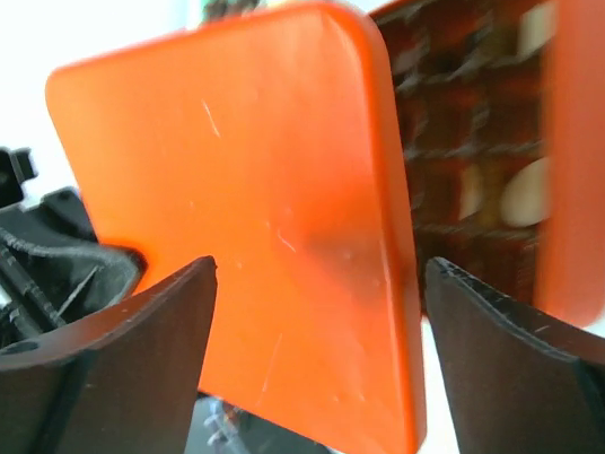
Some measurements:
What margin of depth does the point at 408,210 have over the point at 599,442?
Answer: 9.1 centimetres
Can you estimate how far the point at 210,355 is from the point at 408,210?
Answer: 14.0 centimetres
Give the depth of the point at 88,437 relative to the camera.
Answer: 7.4 centimetres
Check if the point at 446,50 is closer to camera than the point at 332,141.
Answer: no
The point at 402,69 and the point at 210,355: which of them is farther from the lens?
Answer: the point at 402,69
